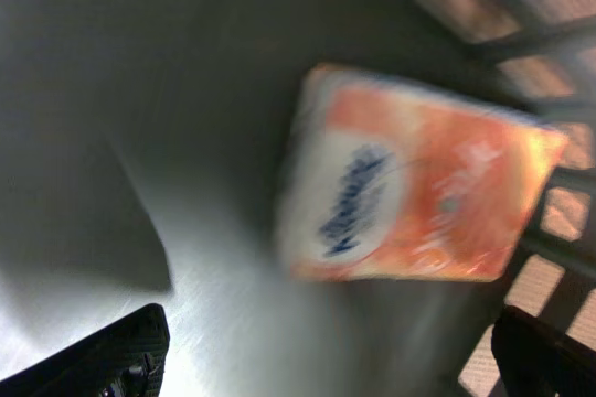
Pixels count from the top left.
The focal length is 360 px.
* **lateral move to align with the orange Kleenex pack at column 419, row 167:** right by 26 mm
* **wrist frame vert delta from the tool axis to the orange Kleenex pack at column 419, row 167:** up by 38 mm
* **forward end effector travel left to the orange Kleenex pack at column 419, row 167:** 19 mm
